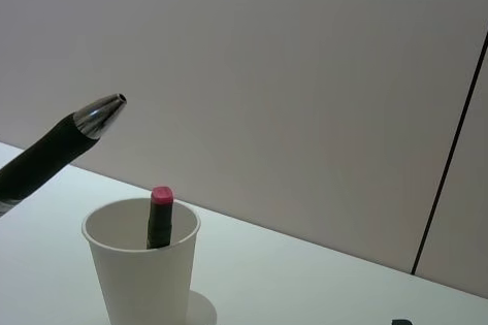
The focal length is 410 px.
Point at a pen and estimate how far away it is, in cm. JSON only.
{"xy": [78, 131], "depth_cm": 12.3}
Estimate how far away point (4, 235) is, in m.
0.474
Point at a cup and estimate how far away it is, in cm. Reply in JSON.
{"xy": [145, 283], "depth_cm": 30.6}
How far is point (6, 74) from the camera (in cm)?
61.4
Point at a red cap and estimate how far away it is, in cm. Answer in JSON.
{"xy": [161, 195], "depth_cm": 26.9}
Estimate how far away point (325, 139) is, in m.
0.471
